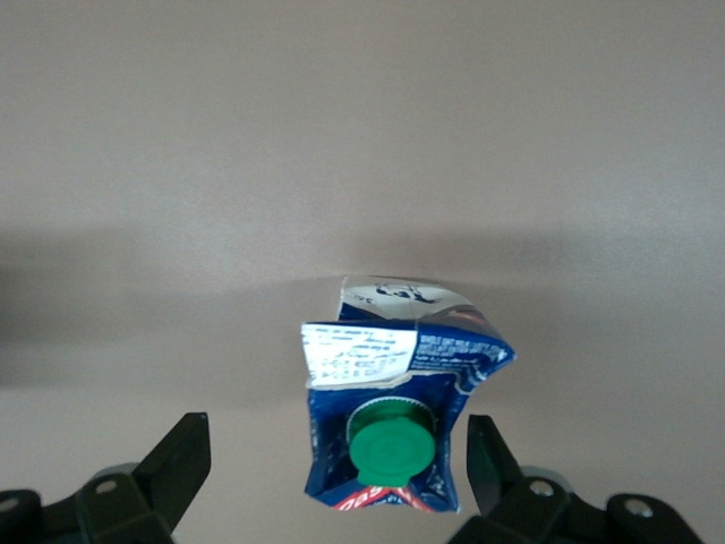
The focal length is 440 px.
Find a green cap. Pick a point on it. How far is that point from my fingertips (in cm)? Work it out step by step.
Where the fingertips would meet: at (338, 442), depth: about 16.4 cm
Green cap: at (391, 427), depth: about 14.4 cm
Ahead = object depth - fingertip depth = 14.4 - 16.4 = -2.0 cm
Right of the fingertips: about 1.9 cm
Down from the fingertips: about -1.3 cm
Distance = sqrt(ahead^2 + right^2 + down^2) = sqrt((-2.0)^2 + 1.9^2 + (-1.3)^2) = 3.0 cm
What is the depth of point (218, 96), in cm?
31.9
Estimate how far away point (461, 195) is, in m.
0.323
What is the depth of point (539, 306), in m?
0.330
